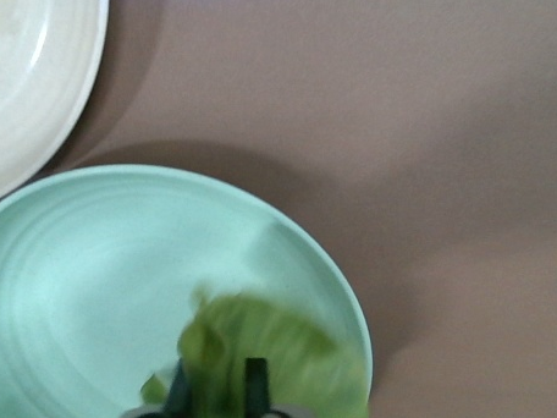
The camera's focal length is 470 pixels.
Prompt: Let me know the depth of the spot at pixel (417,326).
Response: approx. 235 millimetres

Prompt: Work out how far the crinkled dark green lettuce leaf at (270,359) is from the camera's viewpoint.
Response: approx. 160 millimetres

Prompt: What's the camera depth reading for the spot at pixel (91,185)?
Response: approx. 196 millimetres

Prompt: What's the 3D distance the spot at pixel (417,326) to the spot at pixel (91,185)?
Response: approx. 167 millimetres

